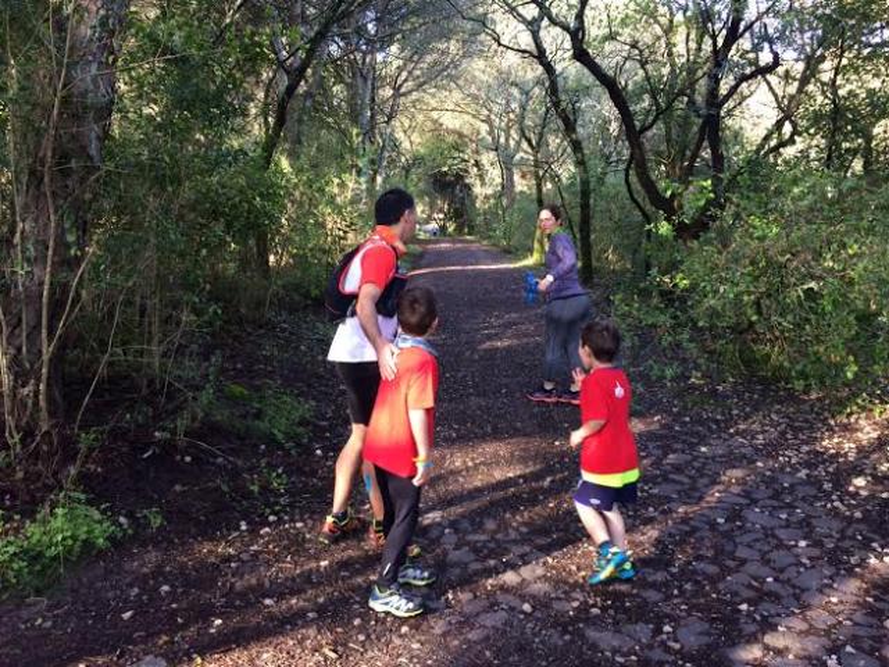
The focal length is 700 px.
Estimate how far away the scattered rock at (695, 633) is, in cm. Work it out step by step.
Endpoints: (676, 634), (710, 634)
True size ≈ 16.7 cm
Size in the image = 710 − 676 = 34 px
Distance = focal length × true size ÷ size in the image = 700 × 16.7 ÷ 34 = 343.8 cm
